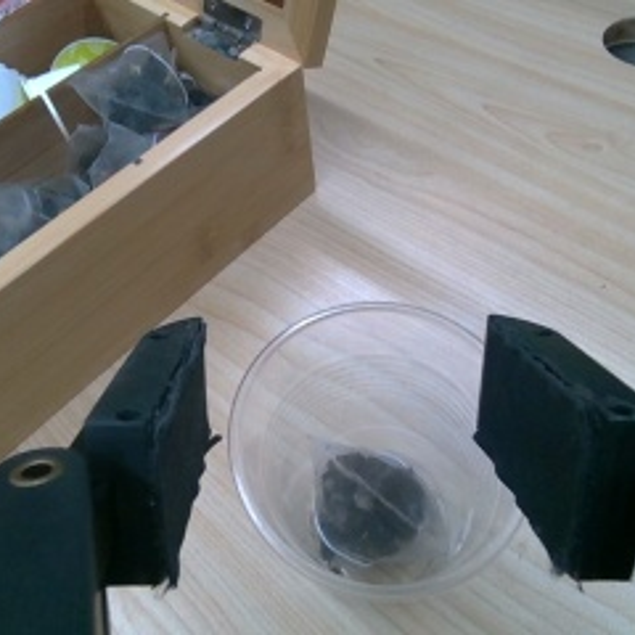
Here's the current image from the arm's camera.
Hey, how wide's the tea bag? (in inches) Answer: 1.8 inches
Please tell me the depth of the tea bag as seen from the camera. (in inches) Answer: 8.0 inches
